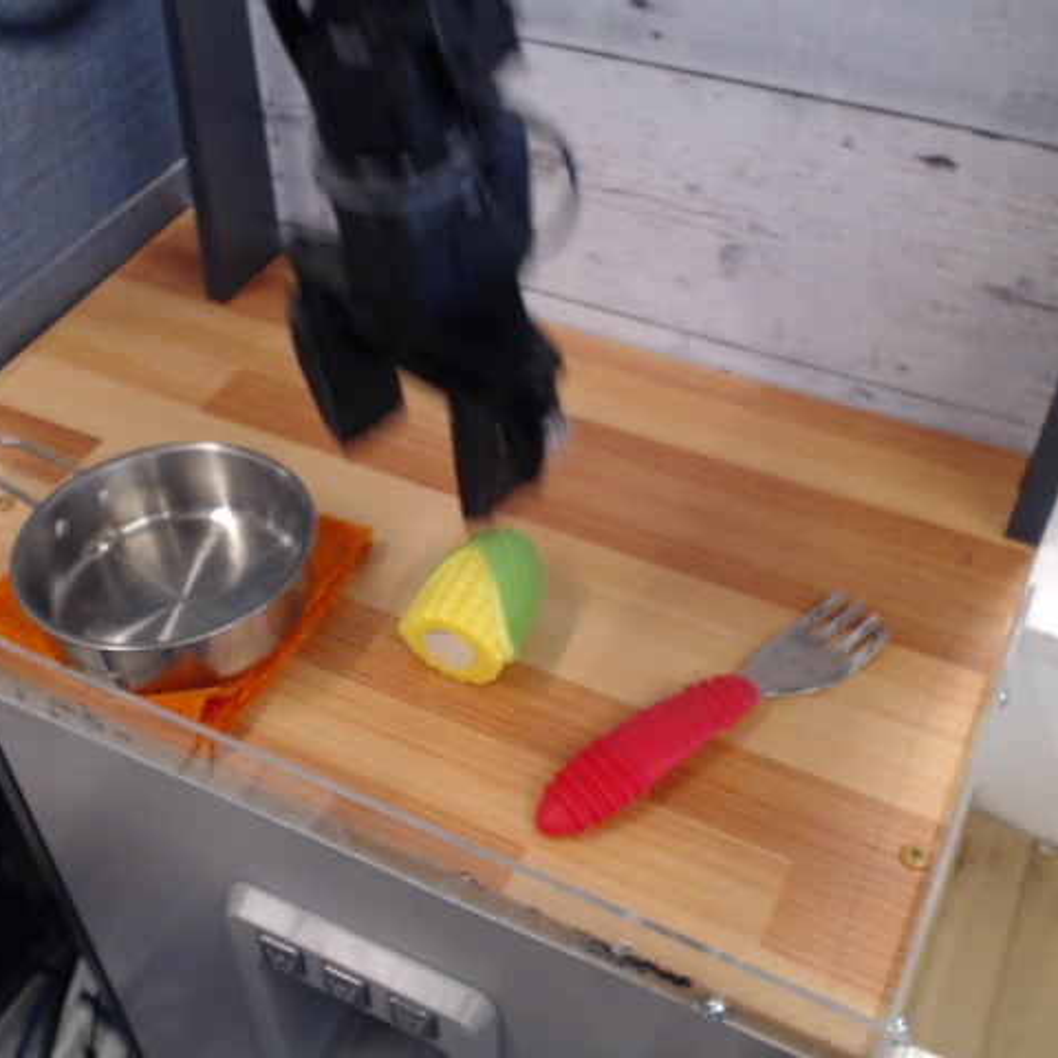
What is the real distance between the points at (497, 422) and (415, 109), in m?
0.084
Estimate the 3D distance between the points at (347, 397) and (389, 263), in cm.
7.4
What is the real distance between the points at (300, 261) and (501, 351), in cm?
7.3
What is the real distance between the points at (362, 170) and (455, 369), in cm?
6.5
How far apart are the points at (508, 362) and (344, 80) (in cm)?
7.8
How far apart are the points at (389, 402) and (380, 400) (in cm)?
0.5
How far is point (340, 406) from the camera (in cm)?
40.4
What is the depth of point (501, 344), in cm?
34.2
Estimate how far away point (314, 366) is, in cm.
39.5
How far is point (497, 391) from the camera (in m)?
0.349
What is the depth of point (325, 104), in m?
0.311
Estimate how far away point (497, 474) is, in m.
0.364
